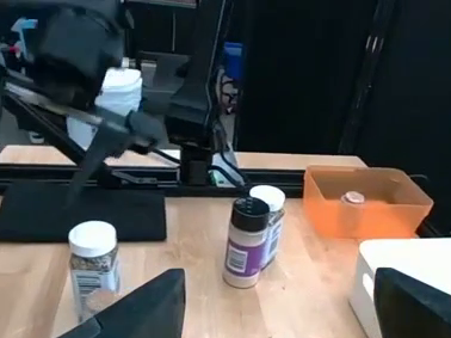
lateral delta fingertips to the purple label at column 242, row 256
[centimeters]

Left by 1.0 cm

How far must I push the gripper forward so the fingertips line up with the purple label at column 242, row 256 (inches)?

12.9 in

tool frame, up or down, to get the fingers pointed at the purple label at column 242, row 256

Down

